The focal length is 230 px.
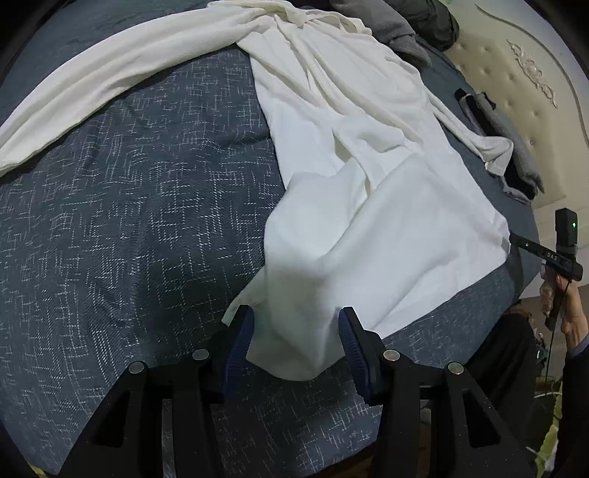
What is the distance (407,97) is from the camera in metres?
0.26

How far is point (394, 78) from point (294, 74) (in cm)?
20.8

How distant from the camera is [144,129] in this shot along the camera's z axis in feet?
0.43

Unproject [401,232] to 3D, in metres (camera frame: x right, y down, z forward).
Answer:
(0.086, -0.014, 0.169)

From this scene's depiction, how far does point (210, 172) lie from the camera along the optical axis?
0.473 ft

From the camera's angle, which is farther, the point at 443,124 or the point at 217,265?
the point at 443,124

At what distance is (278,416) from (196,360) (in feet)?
0.27

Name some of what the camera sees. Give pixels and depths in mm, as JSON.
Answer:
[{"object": "white shirt", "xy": [368, 205], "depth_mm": 159}, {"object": "bed", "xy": [129, 220], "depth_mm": 114}]

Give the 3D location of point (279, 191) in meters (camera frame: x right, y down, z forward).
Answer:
(-0.011, -0.043, 0.163)

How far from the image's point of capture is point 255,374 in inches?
4.71

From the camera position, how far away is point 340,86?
0.20m

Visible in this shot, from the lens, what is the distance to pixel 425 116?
0.27 metres

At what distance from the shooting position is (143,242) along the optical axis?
0.12 m

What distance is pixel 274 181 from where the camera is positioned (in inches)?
6.42

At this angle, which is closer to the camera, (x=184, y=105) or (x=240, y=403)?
(x=240, y=403)

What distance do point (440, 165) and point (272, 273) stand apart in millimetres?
268

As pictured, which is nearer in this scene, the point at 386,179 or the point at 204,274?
the point at 204,274

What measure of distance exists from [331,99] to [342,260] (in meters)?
0.17
